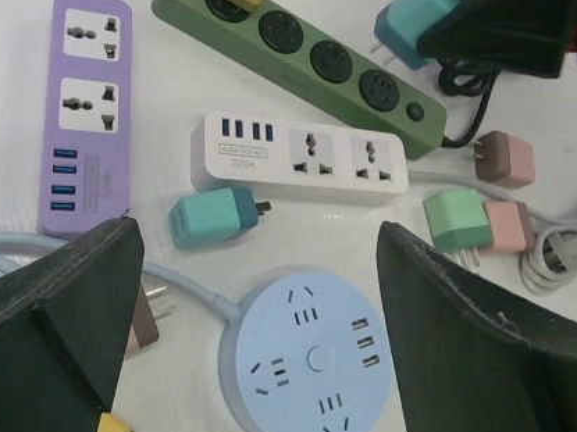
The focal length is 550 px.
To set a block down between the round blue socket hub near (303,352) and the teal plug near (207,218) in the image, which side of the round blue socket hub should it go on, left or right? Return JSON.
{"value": "left"}
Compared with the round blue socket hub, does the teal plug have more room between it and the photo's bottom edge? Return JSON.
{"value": "yes"}
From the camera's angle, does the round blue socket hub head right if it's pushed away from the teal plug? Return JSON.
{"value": "yes"}
